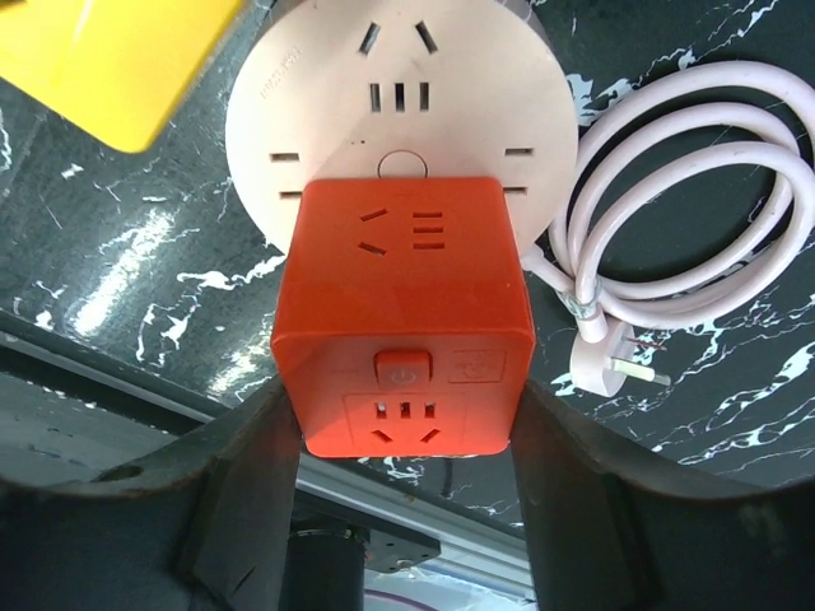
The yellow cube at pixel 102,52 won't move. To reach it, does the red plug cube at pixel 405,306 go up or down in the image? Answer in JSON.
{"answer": "up"}
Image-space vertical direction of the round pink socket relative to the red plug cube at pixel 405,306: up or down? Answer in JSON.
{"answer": "up"}
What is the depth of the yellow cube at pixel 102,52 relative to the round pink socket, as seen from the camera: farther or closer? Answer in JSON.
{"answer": "closer"}
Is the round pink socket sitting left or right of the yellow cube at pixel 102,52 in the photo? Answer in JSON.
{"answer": "right"}
